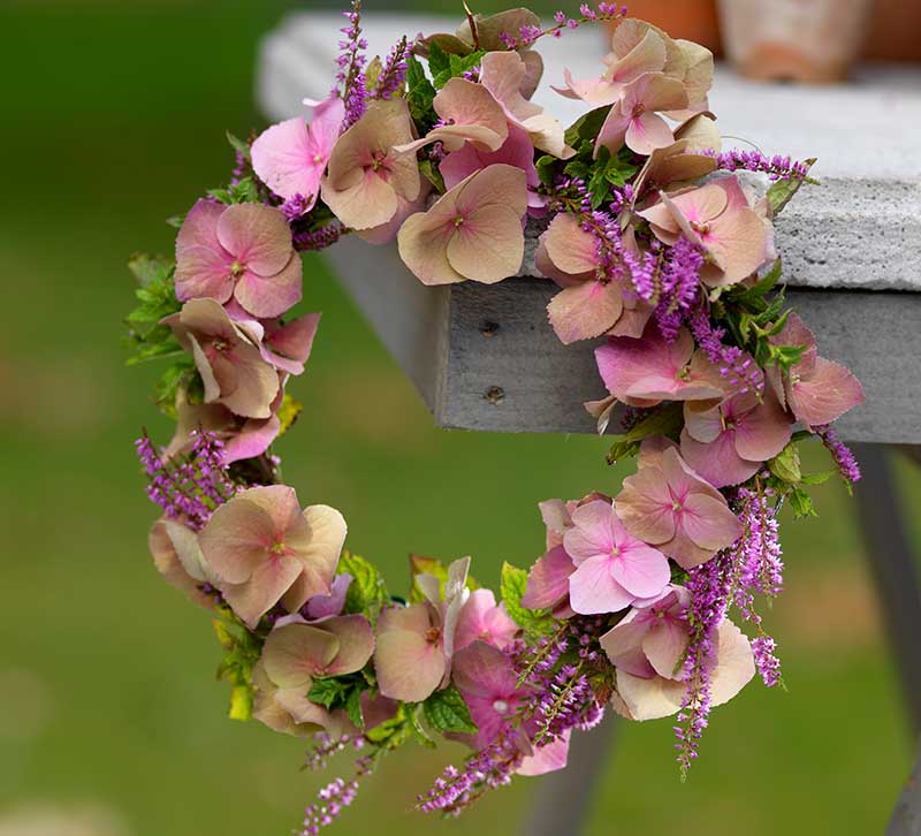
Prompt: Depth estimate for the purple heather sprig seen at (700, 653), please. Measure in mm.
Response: 579 millimetres

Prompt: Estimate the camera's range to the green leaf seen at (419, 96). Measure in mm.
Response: 588 millimetres

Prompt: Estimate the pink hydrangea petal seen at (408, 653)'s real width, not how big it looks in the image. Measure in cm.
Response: 1.9 centimetres

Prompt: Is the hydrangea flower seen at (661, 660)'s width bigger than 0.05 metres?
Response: No

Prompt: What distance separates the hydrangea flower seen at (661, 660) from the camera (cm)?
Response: 57.6 centimetres

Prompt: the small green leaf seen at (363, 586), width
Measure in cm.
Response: 1.2 centimetres

